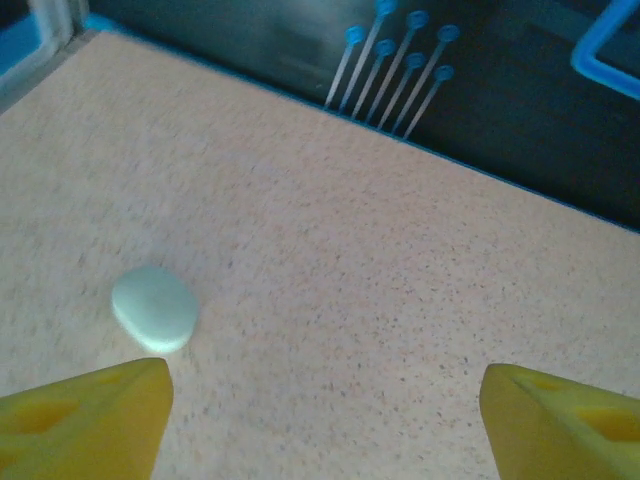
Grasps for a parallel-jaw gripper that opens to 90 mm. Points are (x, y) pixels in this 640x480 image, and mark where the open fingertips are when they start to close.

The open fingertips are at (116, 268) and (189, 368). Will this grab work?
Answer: Yes

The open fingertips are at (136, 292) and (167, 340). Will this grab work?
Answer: No

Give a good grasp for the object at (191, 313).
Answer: [[112, 348], [192, 285]]

